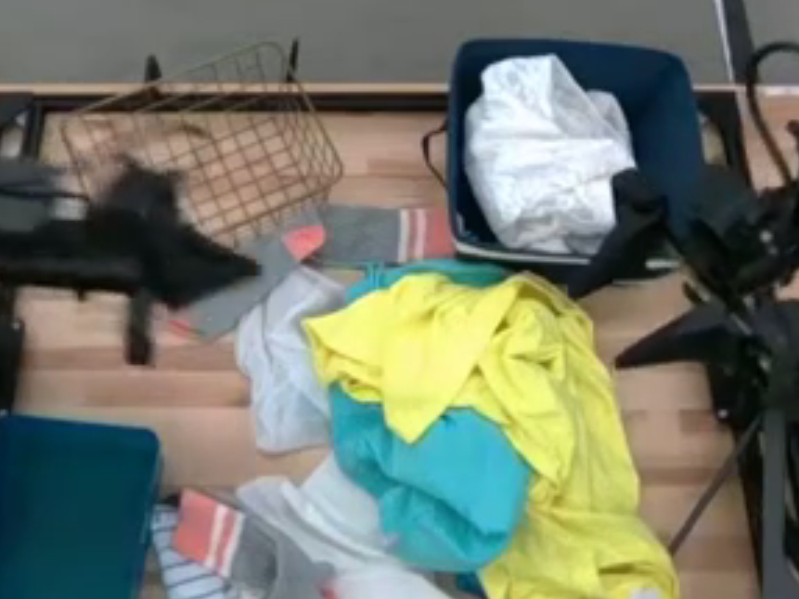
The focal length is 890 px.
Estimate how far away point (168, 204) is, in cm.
75.8
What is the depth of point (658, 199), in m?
0.634
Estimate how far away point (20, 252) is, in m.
0.642
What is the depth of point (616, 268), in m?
0.637
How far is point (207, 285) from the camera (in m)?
0.712
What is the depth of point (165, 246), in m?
0.714
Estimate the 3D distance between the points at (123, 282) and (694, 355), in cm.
41.7
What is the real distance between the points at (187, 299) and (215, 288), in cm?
2.4
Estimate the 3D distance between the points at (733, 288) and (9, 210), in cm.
49.0
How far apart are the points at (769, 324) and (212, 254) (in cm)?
40.6
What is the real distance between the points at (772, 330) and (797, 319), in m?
0.398
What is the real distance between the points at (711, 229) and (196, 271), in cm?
37.7
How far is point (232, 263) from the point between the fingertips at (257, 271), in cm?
2.3
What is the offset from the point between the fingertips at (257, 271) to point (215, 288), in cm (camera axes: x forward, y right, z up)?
-0.7, -3.3, -1.3
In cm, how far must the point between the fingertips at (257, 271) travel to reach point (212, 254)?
3.8
